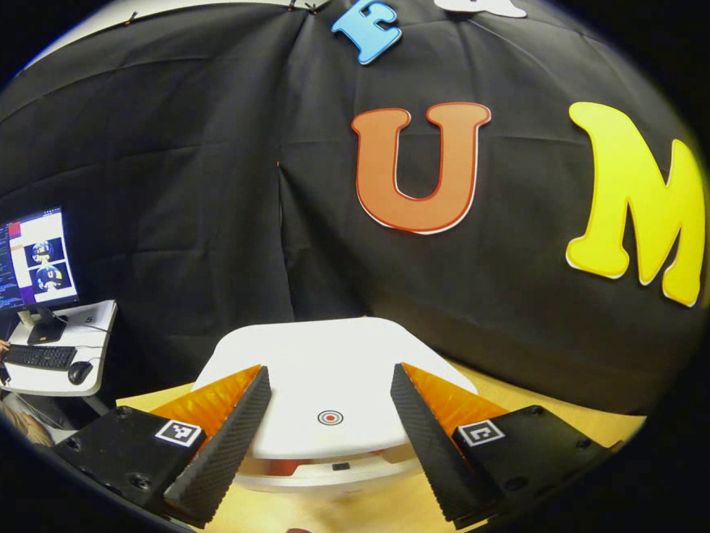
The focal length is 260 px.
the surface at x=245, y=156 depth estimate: 63 cm
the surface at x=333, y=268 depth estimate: 73 cm
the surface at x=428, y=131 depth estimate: 42 cm
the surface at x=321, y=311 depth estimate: 82 cm
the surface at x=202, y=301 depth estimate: 74 cm
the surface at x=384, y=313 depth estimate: 64 cm
